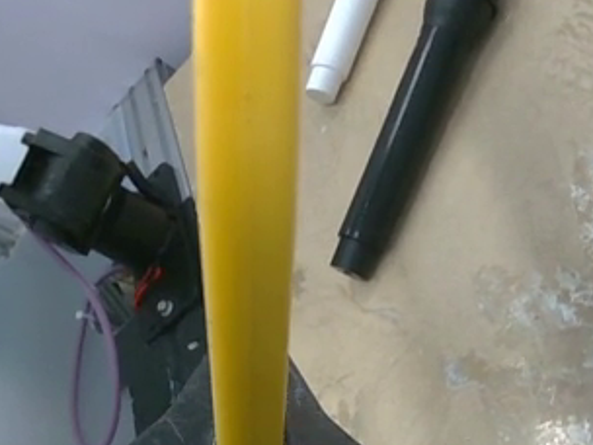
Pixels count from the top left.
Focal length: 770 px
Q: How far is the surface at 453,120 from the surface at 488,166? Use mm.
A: 54 mm
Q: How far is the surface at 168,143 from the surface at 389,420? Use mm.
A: 441 mm
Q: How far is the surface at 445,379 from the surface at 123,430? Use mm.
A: 300 mm
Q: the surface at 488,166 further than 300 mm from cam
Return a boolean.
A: true
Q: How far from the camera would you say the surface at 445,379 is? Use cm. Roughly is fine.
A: 43 cm
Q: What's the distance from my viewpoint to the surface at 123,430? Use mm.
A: 610 mm
